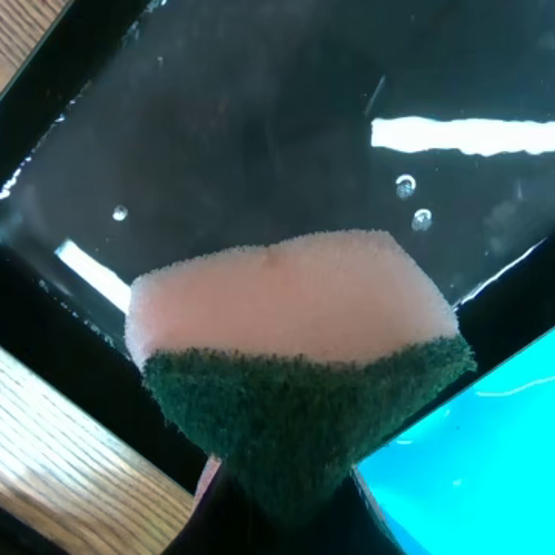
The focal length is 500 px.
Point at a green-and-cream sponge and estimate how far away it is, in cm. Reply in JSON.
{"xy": [296, 344], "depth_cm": 6.9}
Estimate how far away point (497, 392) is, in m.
0.234
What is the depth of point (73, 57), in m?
0.170
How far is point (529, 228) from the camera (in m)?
0.203
